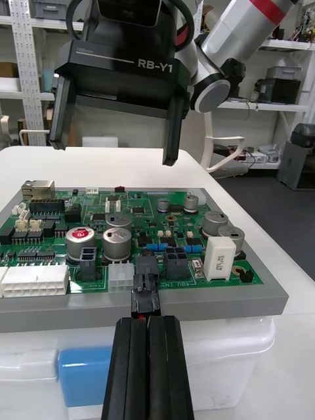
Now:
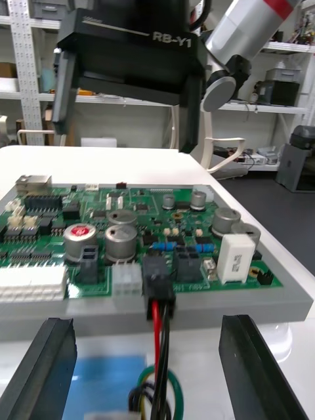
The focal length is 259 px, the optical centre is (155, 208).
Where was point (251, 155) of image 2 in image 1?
[251, 153]
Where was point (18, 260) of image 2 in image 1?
[25, 260]
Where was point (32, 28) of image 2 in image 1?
[33, 28]
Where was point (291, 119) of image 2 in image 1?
[292, 117]
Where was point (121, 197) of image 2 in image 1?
[119, 201]
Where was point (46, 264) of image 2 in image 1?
[50, 264]
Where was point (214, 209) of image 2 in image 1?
[205, 211]
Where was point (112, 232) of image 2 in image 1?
[109, 235]
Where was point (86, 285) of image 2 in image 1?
[86, 282]
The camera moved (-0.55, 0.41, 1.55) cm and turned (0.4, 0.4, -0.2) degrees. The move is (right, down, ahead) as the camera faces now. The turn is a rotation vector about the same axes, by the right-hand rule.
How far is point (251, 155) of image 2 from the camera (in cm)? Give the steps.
In image 1: (251, 153)
Lens distortion: small
Without the rotation = (251, 153) rotated by (-0.4, -0.4, 0.2) degrees = (249, 155)
Disparity in x = 249 − 251 = -2 px, too small to triangulate
Depth ≈ 336.0 cm
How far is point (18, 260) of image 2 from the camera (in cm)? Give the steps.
In image 1: (25, 260)
Lens distortion: small
Without the rotation = (25, 260) rotated by (-0.4, -0.4, 0.2) degrees = (22, 262)
Disparity in x = 22 − 18 = 4 px, too small to triangulate
Depth ≈ 14.1 cm
